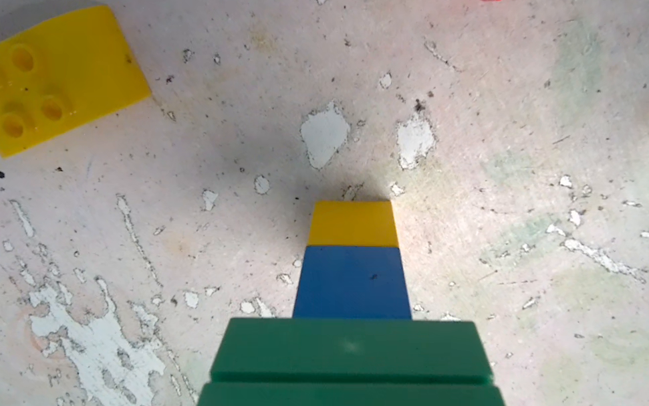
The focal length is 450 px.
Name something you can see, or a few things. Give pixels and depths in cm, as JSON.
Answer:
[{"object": "yellow rounded brick", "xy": [50, 80], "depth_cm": 15.7}]

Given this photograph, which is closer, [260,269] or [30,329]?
[260,269]

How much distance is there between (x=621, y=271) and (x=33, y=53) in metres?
0.237

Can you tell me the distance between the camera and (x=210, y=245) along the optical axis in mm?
197

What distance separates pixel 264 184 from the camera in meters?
0.184

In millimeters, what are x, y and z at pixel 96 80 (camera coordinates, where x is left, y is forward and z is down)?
(77, 158, -39)

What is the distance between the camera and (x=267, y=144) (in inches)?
7.01

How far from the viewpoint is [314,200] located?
18.5 centimetres

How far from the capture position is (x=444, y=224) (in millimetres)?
185

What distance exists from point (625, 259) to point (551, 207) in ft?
0.137

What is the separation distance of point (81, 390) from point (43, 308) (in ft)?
0.154

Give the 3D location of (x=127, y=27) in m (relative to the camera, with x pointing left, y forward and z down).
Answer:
(0.070, 0.166, -0.059)

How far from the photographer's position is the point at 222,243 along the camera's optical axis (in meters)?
0.196

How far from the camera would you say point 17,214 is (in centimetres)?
19.8

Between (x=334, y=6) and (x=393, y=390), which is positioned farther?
(x=334, y=6)

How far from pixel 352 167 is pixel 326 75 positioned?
35 millimetres

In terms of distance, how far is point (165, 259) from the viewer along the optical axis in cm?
20.0

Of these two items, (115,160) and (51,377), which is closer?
(115,160)
